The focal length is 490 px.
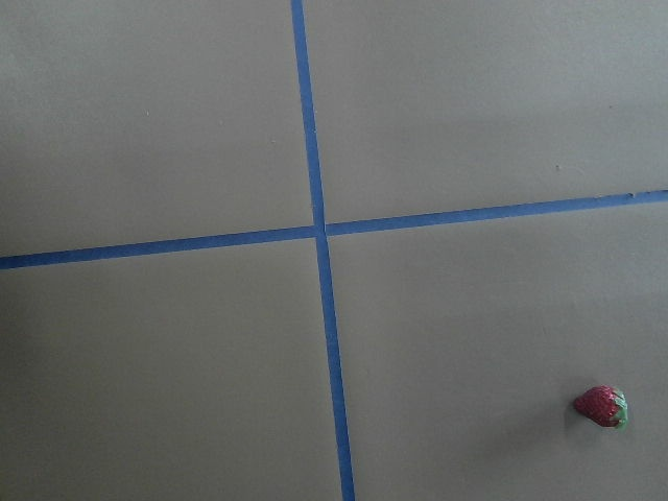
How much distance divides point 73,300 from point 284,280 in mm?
171

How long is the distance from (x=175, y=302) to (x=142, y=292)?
0.028 meters

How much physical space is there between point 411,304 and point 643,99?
269 millimetres

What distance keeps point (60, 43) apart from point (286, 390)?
0.347 metres

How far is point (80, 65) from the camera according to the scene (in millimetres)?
407

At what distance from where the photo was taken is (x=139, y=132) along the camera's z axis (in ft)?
1.324

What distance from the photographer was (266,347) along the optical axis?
1.290 ft

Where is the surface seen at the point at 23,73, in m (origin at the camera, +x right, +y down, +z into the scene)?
(-0.261, -0.151, 0.405)

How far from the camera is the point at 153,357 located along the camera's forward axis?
1.280 feet

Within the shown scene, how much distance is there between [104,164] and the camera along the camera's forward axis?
401 millimetres

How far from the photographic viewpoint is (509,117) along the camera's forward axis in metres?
0.413

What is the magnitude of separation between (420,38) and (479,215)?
16.1cm

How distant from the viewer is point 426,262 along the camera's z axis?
1.318 ft

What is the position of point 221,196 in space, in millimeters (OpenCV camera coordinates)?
(-93, -47, 401)

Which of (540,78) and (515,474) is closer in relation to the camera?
(515,474)

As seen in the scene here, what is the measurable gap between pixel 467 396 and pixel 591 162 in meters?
0.223

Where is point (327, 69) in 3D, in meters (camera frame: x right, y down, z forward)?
(-0.006, -0.156, 0.413)

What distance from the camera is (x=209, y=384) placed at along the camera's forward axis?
39.0 centimetres

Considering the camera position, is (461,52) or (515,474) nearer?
(515,474)

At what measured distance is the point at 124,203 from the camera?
1.308 ft
